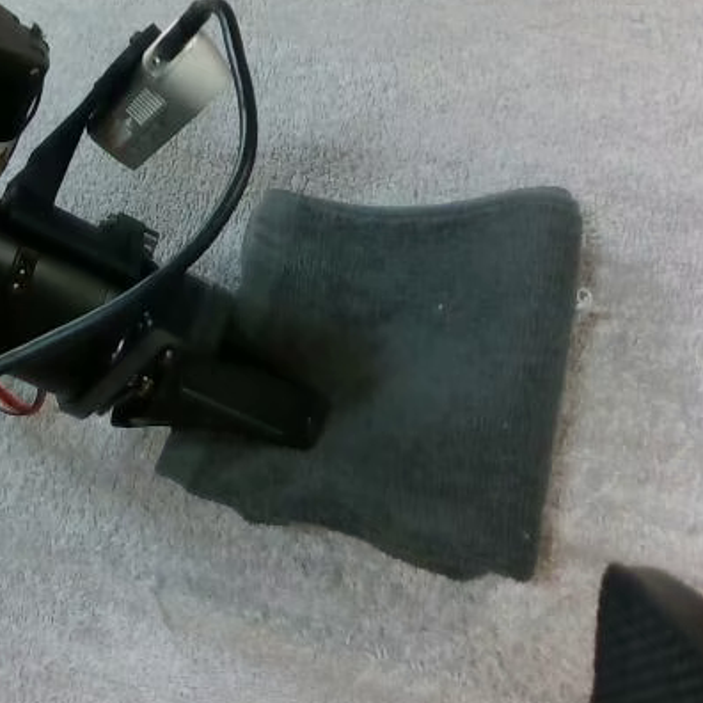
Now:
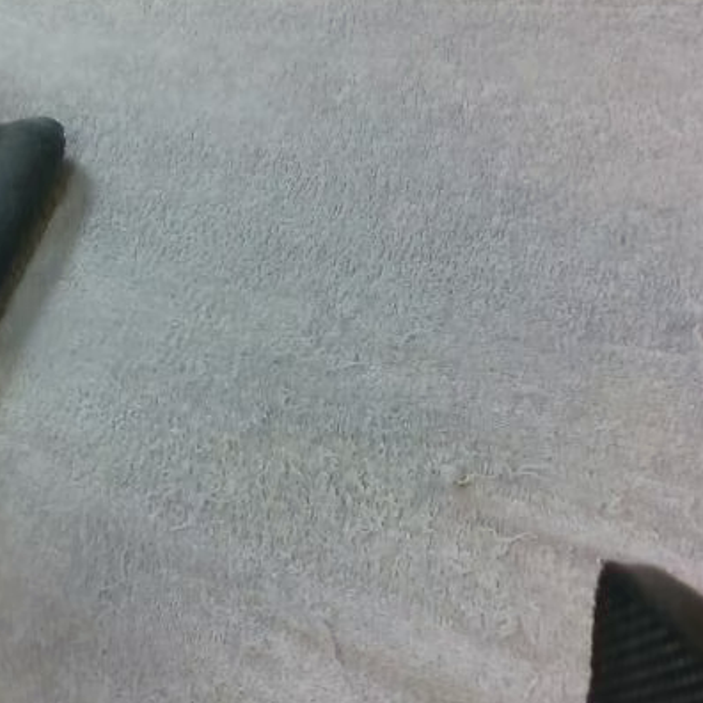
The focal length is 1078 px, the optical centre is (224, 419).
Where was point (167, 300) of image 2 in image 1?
out of view
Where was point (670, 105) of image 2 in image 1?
[452, 61]
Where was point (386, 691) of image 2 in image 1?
[214, 652]
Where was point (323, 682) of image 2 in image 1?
[153, 649]
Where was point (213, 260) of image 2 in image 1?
hidden
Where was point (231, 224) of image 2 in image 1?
hidden
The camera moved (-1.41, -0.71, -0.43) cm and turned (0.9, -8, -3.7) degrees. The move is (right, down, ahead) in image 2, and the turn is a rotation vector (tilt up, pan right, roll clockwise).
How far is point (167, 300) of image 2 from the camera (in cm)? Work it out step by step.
Same point in image 1: out of view, so can't triangulate
Estimated depth ≈ 55.5 cm
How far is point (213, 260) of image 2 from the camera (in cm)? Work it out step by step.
Same point in image 1: hidden, so can't triangulate
Estimated depth ≈ 55.0 cm
